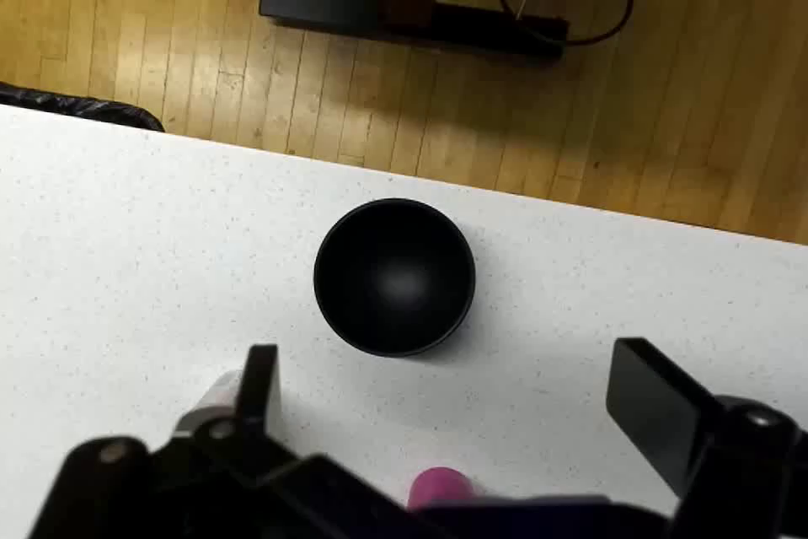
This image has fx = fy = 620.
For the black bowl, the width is 124 millimeters.
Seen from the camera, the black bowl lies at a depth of 525 millimeters.
